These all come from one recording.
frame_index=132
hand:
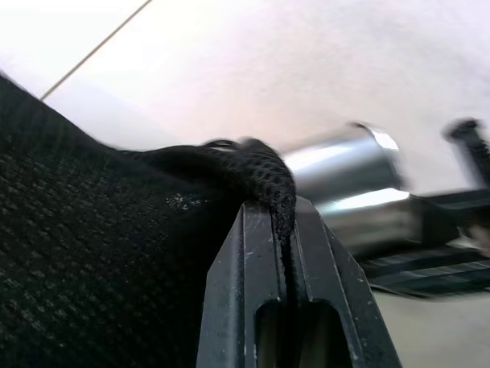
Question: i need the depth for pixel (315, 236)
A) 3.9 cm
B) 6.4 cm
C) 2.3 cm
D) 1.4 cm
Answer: B

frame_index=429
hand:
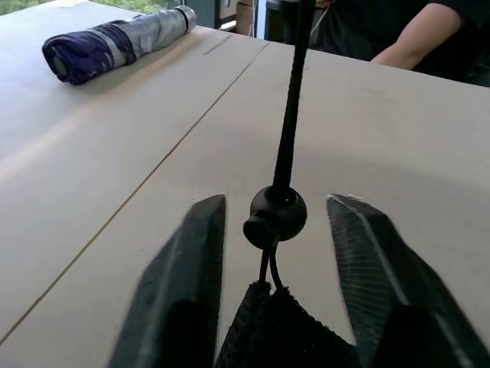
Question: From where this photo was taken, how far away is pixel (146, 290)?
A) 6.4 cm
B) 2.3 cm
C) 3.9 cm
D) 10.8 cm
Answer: A

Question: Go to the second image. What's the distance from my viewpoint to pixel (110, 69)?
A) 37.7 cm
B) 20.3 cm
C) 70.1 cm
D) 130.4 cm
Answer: A

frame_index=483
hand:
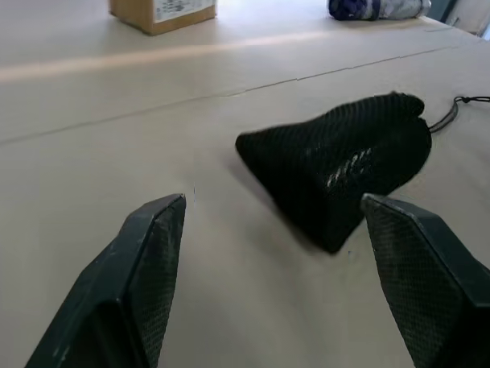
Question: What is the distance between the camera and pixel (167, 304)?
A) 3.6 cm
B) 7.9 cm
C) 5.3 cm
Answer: B

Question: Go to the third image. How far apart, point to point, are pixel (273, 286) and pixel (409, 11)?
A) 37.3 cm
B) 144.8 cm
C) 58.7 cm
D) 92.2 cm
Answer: C

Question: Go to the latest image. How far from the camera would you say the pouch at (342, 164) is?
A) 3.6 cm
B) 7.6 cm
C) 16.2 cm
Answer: C

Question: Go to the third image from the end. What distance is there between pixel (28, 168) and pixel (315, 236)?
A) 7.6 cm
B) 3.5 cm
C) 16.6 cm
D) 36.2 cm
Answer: A

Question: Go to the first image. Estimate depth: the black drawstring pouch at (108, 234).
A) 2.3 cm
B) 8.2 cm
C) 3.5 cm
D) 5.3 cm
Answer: B

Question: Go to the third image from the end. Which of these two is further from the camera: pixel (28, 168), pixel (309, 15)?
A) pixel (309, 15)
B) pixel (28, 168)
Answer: A

